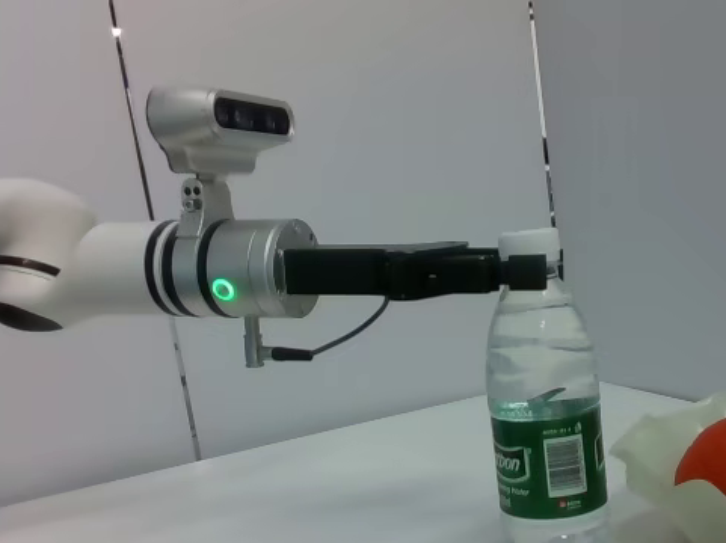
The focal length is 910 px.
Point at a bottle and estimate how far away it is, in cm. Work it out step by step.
Position in the image: (542, 370)
Opposite edges: (490, 408), (598, 400)
Size in pixels = √((598 − 490)² + (408 − 400)²) = 108 px
Real size ≈ 5.7 cm
Depth = focal length × real size / size in pixels = 910 × 5.7 / 108 = 48.0 cm
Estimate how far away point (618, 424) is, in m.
0.800
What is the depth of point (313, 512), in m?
0.671
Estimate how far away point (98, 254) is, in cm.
53.2
